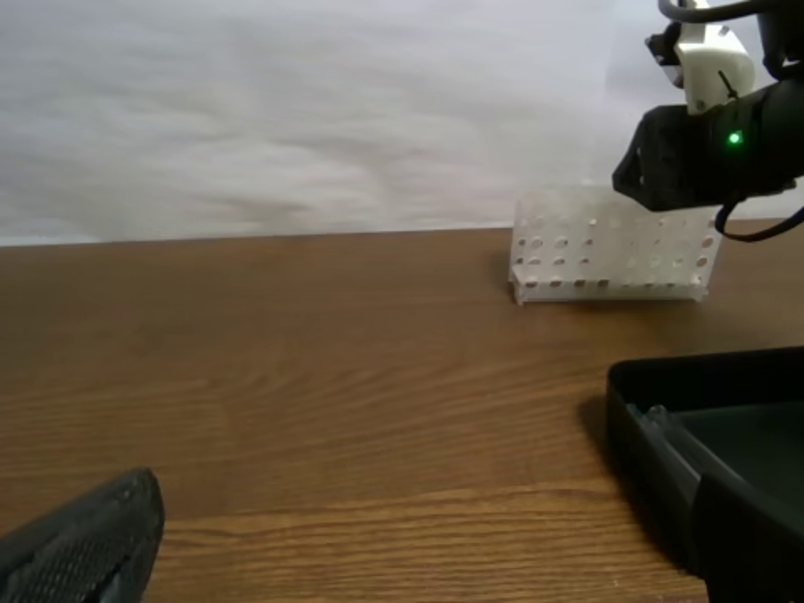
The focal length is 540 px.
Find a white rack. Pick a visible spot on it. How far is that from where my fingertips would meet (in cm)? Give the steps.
Where the fingertips would meet: pixel (423, 504), depth ≈ 9.6 cm
White rack: pixel (598, 250), depth ≈ 47.9 cm
Ahead = object depth - fingertip depth = 47.9 - 9.6 = 38.3 cm
Right of the fingertips ≈ 15.6 cm
Down from the fingertips ≈ -8.2 cm
Distance = √(ahead² + right² + down²) = √(38.3² + 15.6² + (-8.2)²) = 42.2 cm
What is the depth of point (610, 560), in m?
0.28
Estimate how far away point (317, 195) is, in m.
0.61
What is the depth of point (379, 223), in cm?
63.2
